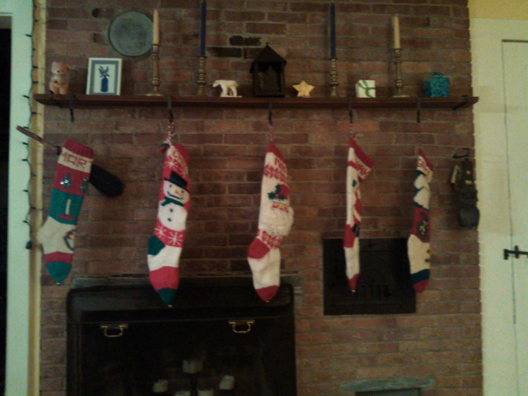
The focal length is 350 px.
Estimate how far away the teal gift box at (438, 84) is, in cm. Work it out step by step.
Endpoints: (423, 84), (449, 84)
Physical size ≈ 12.8 cm
Size in the image = 449 - 423 = 26 px
Depth = focal length × physical size / size in the image = 350 × 12.8 / 26 = 172.3 cm
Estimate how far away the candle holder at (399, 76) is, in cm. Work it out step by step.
Endpoints: (394, 49), (402, 97)
Physical size ≈ 24.3 cm
Size in the image = √((402 - 394)² + (97 - 49)²) = 49 px
Depth = focal length × physical size / size in the image = 350 × 24.3 / 49 = 173.6 cm
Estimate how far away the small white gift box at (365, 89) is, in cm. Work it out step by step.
Endpoints: (355, 88), (375, 88)
Physical size ≈ 10.0 cm
Size in the image = 375 - 355 = 20 px
Depth = focal length × physical size / size in the image = 350 × 10.0 / 20 = 175.0 cm
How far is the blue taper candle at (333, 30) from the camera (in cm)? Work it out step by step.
Endpoints: (332, 2), (333, 58)
Physical size ≈ 26.9 cm
Size in the image = √((333 - 332)² + (58 - 2)²) = 56 px
Depth = focal length × physical size / size in the image = 350 × 26.9 / 56 = 168.1 cm
